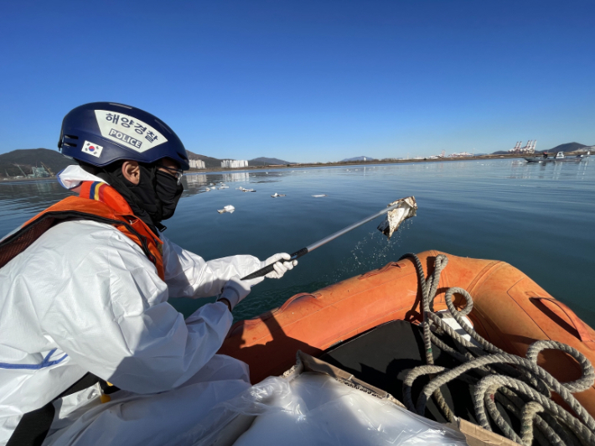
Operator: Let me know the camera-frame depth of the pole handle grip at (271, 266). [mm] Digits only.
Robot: 779
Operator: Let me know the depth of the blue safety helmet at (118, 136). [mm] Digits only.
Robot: 545
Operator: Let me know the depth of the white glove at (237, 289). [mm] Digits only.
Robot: 725
